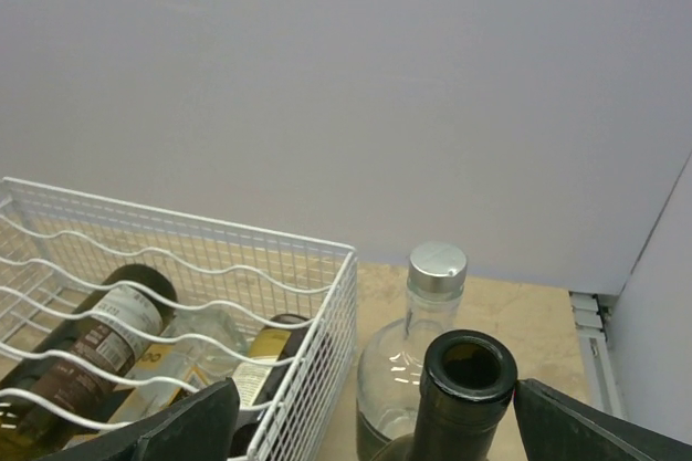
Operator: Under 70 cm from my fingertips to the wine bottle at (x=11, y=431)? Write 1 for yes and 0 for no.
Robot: 1
